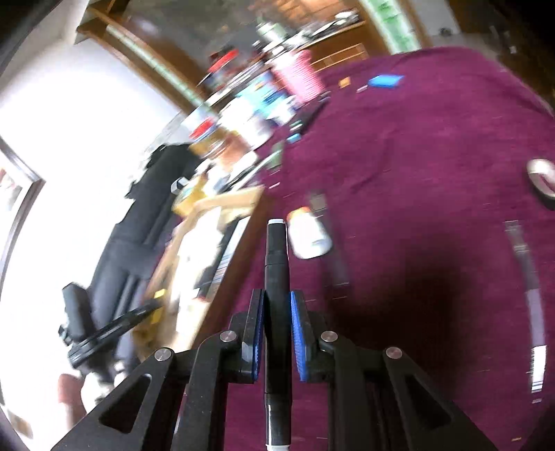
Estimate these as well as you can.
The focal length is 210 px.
### Quick check: how far is pixel (126, 128) from pixel (178, 200)? I need it in cm. Round it.
Approximately 141 cm.

### How far does pixel (201, 323) lie from the point of view of this shot? I need it in cm. Round it.
Approximately 22 cm.

### I want to know how far pixel (126, 128) is from the camera. I need it in cm. Round it.
Approximately 122 cm.

### In three-dimensional space, how far apart are pixel (368, 288) and pixel (100, 243)? I need it in cm. Round it.
Approximately 160 cm.

### Need depth of pixel (178, 200) from the camera. I need it in cm. Round it.
Approximately 50 cm.

### How far does the camera sit from pixel (100, 243)? I need it in cm. Round it.
Approximately 112 cm.

### Can you tell how far pixel (368, 288) is from the camera? I need it in cm. Round it.
Approximately 17 cm.

